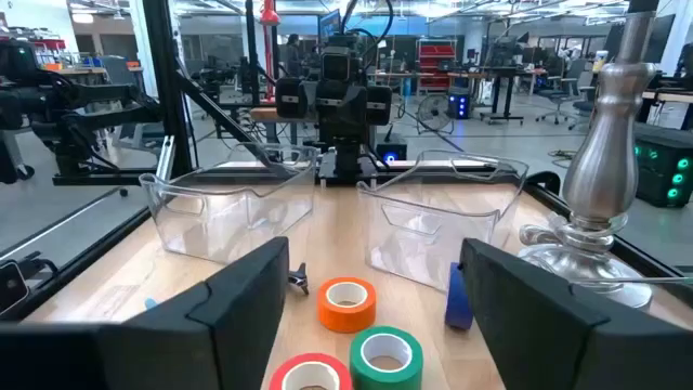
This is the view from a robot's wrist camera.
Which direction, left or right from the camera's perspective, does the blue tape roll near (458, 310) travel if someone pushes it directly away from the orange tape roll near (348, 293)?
right
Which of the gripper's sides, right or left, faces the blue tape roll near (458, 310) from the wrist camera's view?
right
